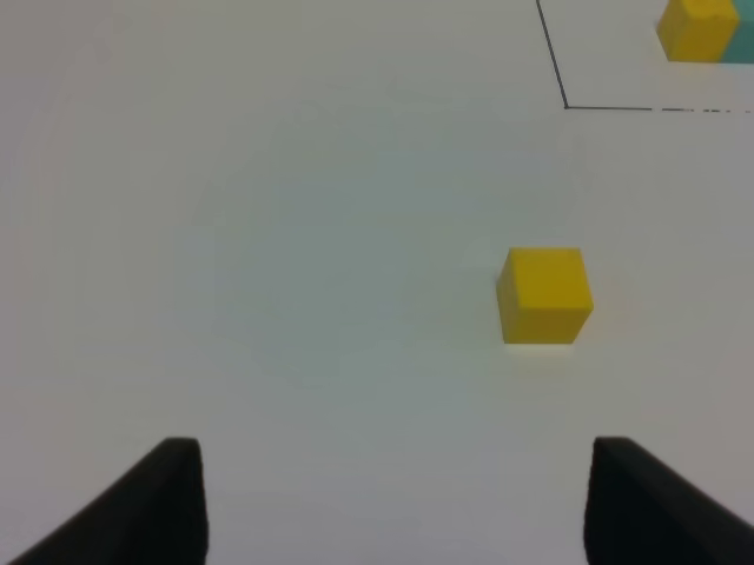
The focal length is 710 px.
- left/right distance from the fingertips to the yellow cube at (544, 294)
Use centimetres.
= right 8.1
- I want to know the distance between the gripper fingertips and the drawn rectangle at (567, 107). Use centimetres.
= 43.9
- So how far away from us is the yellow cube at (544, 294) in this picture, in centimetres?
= 36.8
